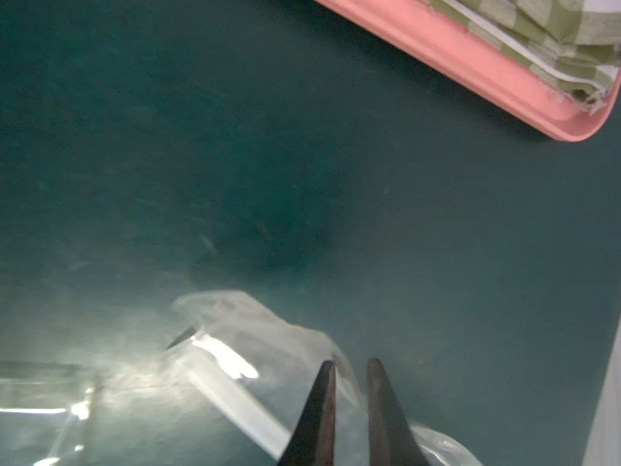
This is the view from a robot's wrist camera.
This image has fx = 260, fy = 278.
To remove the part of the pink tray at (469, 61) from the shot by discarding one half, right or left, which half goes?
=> right
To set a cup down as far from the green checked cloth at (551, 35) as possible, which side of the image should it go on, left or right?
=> left
